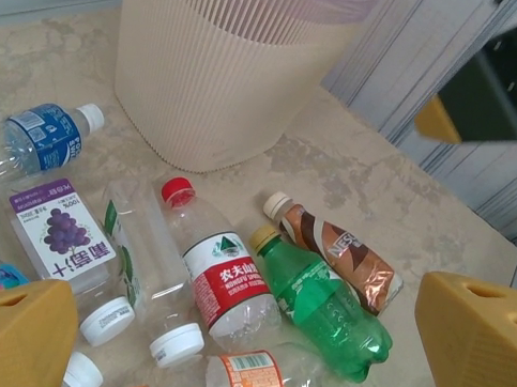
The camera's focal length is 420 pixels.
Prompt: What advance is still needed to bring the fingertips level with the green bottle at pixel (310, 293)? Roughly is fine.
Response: 21 cm from the fingertips.

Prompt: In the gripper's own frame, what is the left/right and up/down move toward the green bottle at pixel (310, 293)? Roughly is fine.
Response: It's 6 cm right and 22 cm down.

